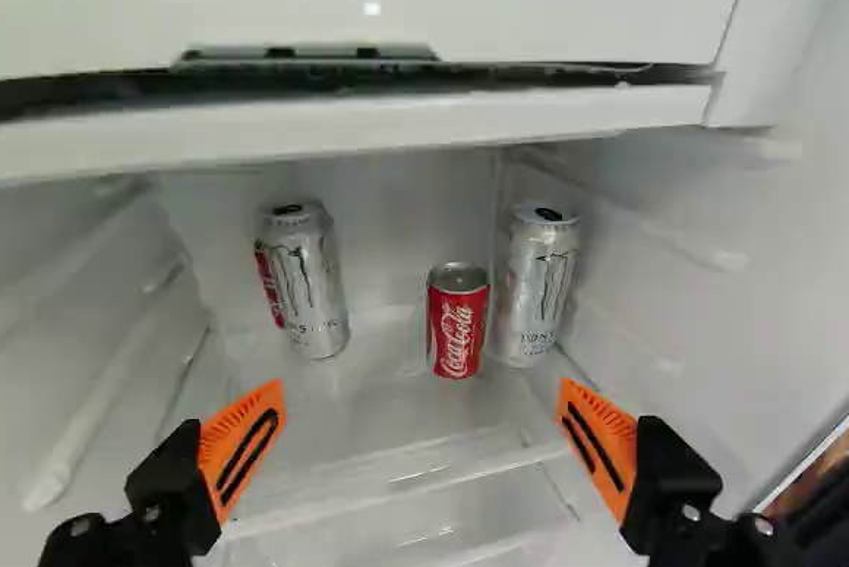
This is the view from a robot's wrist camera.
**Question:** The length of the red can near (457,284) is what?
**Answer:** 11.2 centimetres

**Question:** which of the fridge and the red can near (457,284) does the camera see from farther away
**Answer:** the red can

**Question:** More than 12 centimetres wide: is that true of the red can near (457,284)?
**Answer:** no

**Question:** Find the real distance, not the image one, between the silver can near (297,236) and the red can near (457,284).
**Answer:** 14.1 centimetres

